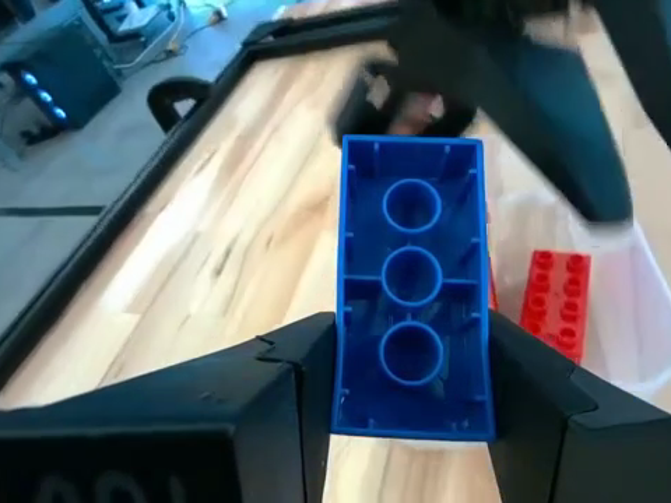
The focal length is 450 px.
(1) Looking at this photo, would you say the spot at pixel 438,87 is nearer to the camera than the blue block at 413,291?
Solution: no
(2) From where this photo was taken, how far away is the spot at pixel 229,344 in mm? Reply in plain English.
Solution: The depth is 328 millimeters.
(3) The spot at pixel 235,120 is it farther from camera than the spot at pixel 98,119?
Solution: no
